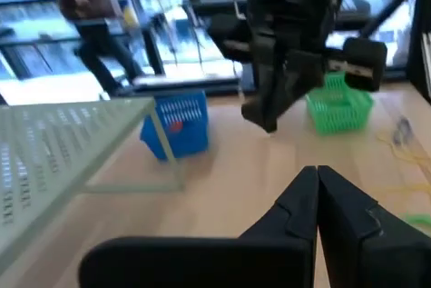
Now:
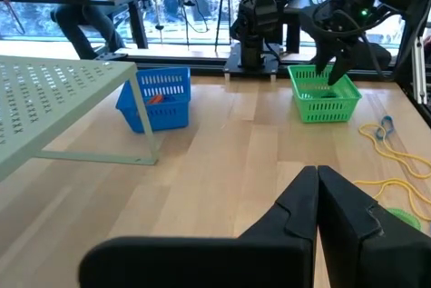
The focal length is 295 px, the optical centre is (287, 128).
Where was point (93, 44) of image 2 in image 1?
[113, 74]
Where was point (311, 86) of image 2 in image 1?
[324, 96]
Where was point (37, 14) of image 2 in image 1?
[61, 50]
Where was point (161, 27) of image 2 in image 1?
[175, 50]
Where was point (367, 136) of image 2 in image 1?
[385, 142]
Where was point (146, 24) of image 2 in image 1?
[160, 48]
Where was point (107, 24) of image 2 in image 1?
[125, 54]
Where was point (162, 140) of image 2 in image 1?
[185, 165]
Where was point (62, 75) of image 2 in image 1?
[88, 115]
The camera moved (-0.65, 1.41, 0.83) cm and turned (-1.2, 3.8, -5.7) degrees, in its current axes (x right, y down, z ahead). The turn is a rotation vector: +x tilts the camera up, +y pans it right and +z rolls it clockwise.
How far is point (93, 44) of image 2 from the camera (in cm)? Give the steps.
Same point in image 1: (113, 74)
Lens distortion: small
Corrected for the turn = (113, 74) rotated by (1.2, -3.8, 5.7) degrees = (92, 46)
Shift in y = 46 - 44 = 2 px, too small to triangulate
Depth: about 253.0 cm
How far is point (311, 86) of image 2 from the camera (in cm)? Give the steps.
Same point in image 1: (324, 96)
Lens distortion: small
Corrected for the turn = (324, 96) rotated by (1.2, -3.8, 5.7) degrees = (308, 93)
Shift in y = 93 - 86 = 7 px, too small to triangulate
Depth: about 64.4 cm
